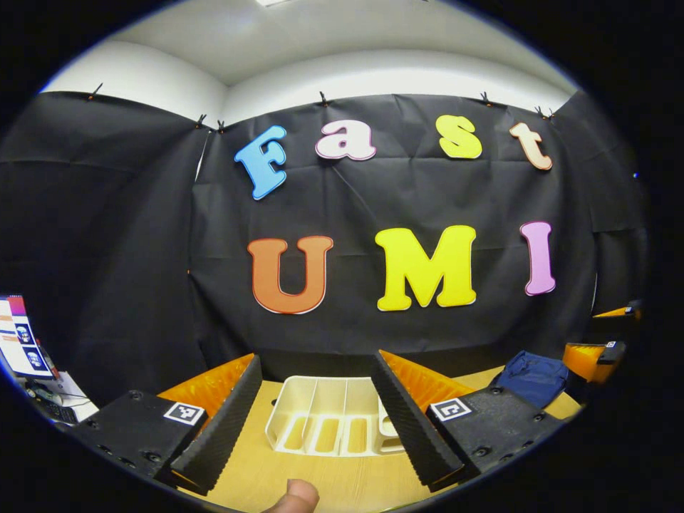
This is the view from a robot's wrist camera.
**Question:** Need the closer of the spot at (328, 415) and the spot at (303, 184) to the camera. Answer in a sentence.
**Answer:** The spot at (328, 415) sits closer.

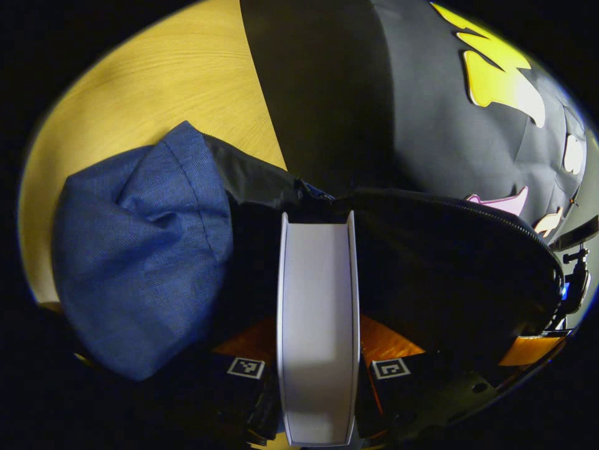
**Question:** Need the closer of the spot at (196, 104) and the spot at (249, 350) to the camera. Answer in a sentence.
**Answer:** The spot at (249, 350) sits closer.

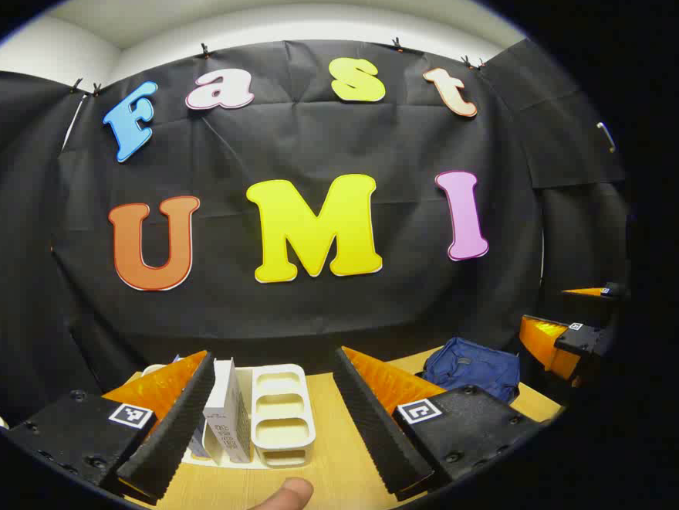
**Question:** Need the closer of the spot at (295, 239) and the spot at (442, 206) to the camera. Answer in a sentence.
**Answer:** The spot at (295, 239) sits closer.

